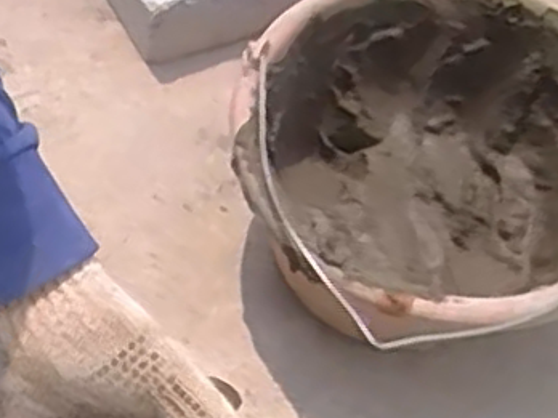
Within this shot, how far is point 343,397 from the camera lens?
0.638 meters

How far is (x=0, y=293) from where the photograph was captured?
403mm

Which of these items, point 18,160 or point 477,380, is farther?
point 477,380

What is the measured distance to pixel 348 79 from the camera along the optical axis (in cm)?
66.2

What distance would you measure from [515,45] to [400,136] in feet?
0.328

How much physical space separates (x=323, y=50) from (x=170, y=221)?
0.553 feet

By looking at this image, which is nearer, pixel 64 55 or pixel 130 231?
pixel 130 231

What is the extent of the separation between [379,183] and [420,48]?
3.81 inches

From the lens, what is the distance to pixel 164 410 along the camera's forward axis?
405 mm

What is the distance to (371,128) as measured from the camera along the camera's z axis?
0.683 m

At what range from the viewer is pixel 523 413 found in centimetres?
64.0

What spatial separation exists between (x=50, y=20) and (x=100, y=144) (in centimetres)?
13.4

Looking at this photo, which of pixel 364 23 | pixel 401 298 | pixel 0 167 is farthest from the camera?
pixel 364 23

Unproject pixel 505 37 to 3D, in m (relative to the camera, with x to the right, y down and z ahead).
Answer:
(0.145, -0.114, 0.638)

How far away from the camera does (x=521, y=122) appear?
66.1 cm

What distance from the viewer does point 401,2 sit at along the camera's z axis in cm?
62.7

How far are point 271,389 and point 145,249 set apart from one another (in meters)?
0.130

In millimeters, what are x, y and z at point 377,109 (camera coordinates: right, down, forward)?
(67, -72, 680)

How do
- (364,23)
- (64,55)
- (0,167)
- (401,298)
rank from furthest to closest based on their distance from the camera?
(64,55)
(364,23)
(401,298)
(0,167)

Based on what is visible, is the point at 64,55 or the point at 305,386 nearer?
the point at 305,386

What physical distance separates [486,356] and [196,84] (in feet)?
0.959

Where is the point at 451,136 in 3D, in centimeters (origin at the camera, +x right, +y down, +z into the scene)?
(11.7, -5.3, 68.6)

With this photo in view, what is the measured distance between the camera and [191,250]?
67.5 centimetres
